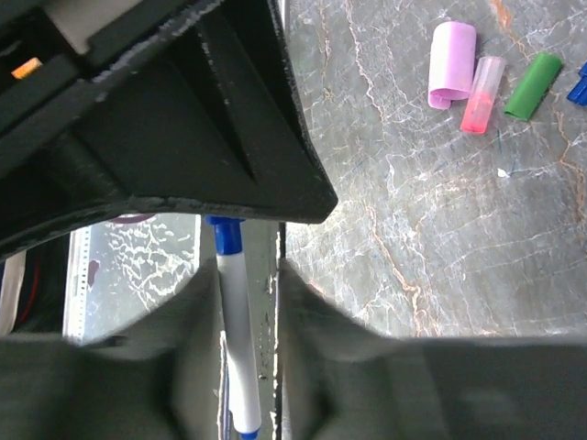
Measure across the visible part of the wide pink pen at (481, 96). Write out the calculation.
Actual size ≈ 4.1 cm
Edge pixels: (472, 133), (493, 56)
Size in the image = √((493 − 472)² + (133 − 56)²) = 80 px
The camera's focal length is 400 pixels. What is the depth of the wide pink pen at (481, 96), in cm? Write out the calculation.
Depth = focal length × actual size ÷ size in the image = 400 × 4.1 ÷ 80 = 20.5 cm
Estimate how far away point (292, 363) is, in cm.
8.5
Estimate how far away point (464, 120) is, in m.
0.217
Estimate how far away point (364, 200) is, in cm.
27.2
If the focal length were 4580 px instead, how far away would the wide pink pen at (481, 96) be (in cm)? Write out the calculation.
Depth = focal length × actual size ÷ size in the image = 4580 × 4.1 ÷ 80 = 234.7 cm
